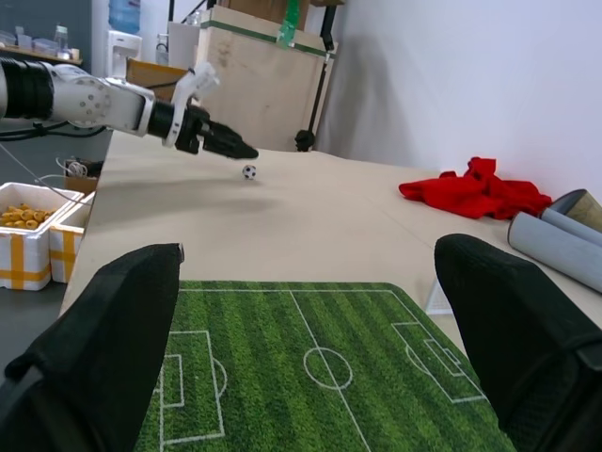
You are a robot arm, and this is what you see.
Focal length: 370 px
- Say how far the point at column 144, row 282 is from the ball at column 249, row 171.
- 0.515 m
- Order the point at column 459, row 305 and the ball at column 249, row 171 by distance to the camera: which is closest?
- the point at column 459, row 305
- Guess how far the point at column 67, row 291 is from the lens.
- 0.261 m
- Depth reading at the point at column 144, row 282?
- 0.076 m
